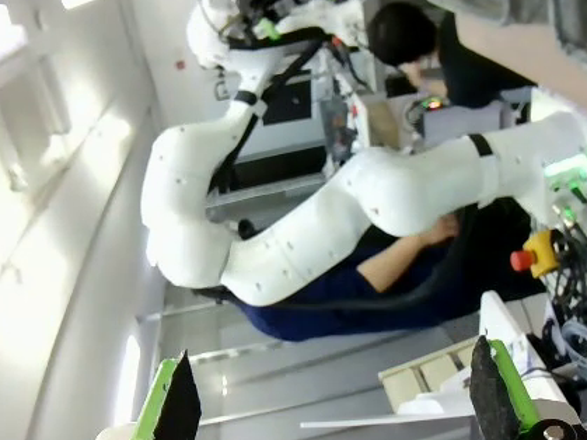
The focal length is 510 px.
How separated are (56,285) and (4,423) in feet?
3.008

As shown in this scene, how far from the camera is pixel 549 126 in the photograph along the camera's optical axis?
0.780m

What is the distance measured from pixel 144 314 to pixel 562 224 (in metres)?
3.275

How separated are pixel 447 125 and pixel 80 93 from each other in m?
2.605

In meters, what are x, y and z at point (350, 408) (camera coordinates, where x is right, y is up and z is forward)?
(0.388, -1.296, 3.354)

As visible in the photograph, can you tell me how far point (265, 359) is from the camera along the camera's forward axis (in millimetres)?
3810

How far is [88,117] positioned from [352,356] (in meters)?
2.640

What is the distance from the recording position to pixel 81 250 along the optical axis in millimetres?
2960

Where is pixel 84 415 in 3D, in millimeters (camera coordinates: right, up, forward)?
(-1134, -1042, 2470)

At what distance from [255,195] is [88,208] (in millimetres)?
2153

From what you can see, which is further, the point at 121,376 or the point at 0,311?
the point at 121,376

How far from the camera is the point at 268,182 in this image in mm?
5362

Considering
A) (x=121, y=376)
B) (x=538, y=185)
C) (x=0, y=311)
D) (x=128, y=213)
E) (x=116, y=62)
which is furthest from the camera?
(x=116, y=62)

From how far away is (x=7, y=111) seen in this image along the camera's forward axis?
246.6 cm

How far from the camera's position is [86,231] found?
10.054 feet

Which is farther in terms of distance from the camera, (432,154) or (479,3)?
(432,154)

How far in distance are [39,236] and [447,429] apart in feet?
9.044

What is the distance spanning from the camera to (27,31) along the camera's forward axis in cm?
279.6

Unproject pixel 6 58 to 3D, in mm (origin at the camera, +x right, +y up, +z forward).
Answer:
(-1657, 931, 2529)

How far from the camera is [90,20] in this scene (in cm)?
386.7

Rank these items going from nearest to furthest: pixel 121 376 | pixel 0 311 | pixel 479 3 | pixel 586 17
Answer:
pixel 586 17 < pixel 479 3 < pixel 0 311 < pixel 121 376

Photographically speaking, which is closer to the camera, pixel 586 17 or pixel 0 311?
pixel 586 17

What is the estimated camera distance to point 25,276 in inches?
91.25
